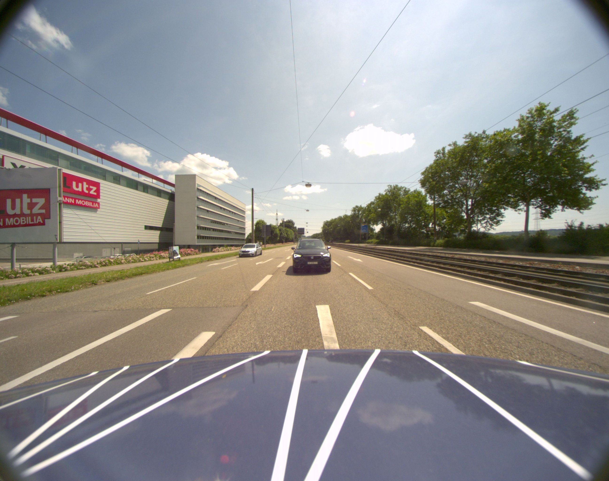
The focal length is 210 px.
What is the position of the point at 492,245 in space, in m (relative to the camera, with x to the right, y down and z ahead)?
(25.39, 0.32, 29.05)

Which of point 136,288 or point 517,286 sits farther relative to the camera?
point 136,288

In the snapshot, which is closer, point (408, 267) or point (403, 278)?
point (403, 278)

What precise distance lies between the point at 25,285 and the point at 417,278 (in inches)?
619

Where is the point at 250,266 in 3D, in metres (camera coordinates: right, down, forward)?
(-3.80, 1.59, 14.64)

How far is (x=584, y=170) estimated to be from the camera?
23.7 m

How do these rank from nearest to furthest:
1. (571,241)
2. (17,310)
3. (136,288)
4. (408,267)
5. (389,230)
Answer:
(17,310) < (136,288) < (408,267) < (571,241) < (389,230)

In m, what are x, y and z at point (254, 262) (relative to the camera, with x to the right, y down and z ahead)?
(-4.15, 1.57, 17.32)

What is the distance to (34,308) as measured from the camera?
19.8 feet

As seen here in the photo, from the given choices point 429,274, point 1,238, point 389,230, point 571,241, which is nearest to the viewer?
point 429,274

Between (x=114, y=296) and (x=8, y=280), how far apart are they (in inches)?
312

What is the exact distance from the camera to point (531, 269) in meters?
11.0

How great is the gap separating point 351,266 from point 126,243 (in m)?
79.3

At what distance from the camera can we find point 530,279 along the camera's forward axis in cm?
817

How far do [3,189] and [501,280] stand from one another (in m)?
25.0

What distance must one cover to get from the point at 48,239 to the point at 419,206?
5607 cm

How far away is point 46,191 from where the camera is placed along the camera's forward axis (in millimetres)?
12106

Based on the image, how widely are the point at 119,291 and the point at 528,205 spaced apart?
3881cm

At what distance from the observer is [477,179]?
3747 centimetres

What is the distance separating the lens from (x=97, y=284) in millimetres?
8856

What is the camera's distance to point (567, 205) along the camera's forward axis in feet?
71.0

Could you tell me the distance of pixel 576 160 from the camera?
23193mm

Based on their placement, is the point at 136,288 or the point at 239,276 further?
the point at 239,276
